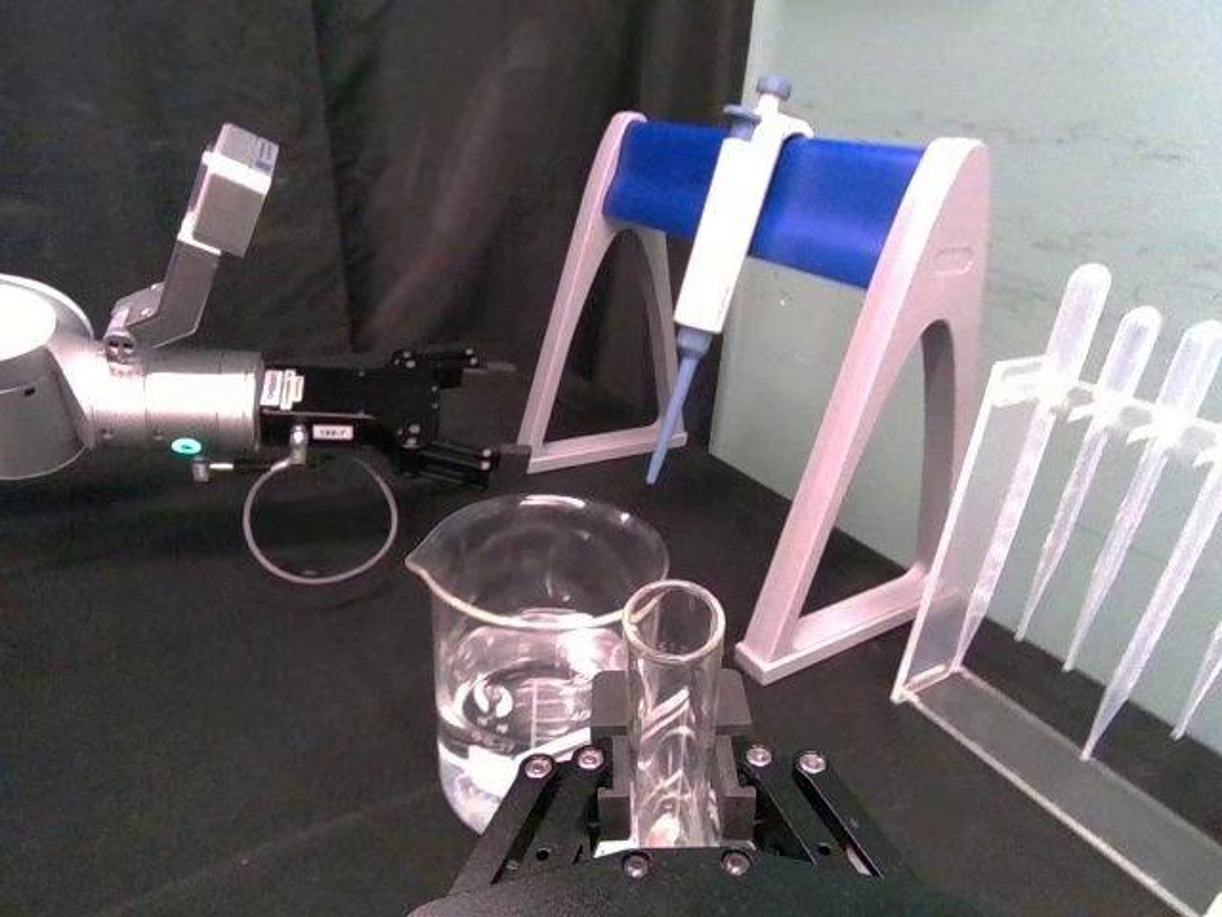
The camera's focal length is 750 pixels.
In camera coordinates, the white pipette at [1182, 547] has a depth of 11 inches.
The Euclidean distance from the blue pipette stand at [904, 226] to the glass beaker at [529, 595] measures 9 inches.
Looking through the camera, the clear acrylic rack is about 28 inches away.
